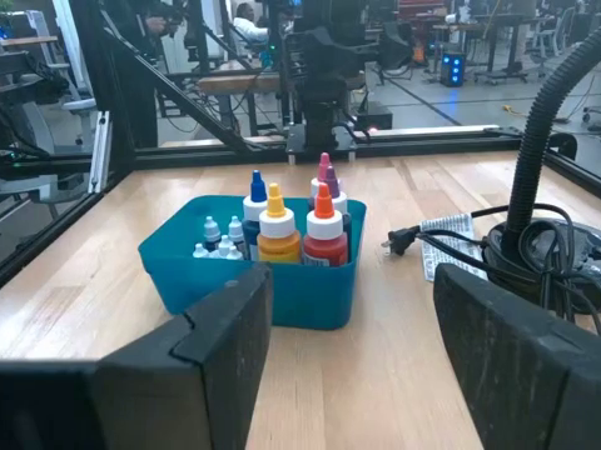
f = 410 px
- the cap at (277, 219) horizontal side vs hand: Left
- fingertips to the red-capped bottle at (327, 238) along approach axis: 177 mm
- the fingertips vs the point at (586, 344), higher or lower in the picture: Higher
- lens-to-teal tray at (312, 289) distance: 299 mm
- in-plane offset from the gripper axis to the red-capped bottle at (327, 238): Left: 3 mm and down: 56 mm
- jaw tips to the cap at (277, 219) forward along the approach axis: 184 mm
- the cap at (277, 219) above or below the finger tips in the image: Above
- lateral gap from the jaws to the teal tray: Left: 14 mm
